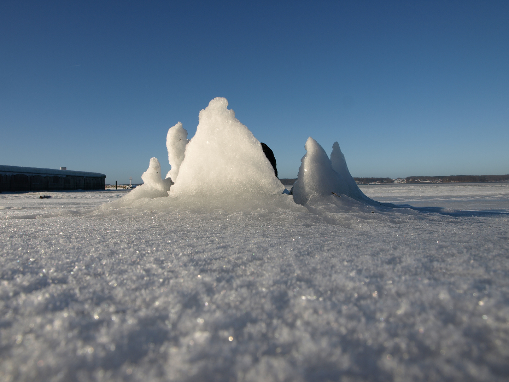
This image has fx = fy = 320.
Seen from the camera, point x=239, y=180 lies at a depth of twenty-four inches.
Seen from the camera, the ice chunk on snow at x=224, y=159 lies at a depth of twenty-four inches.
Seen from the camera, point x=244, y=184 lies at a depth of twenty-four inches.
Seen from the camera, point x=246, y=162 lies at a depth of twenty-four inches.
